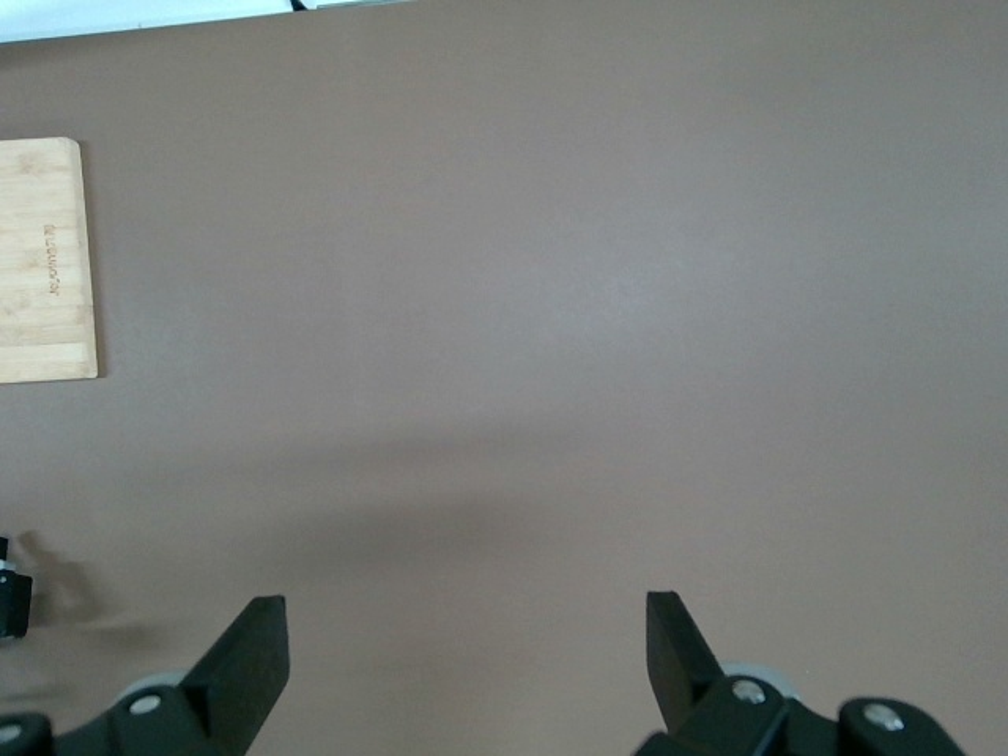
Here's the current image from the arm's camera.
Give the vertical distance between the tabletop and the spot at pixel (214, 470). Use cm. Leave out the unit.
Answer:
0.0
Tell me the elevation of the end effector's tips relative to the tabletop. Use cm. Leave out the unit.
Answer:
44.3
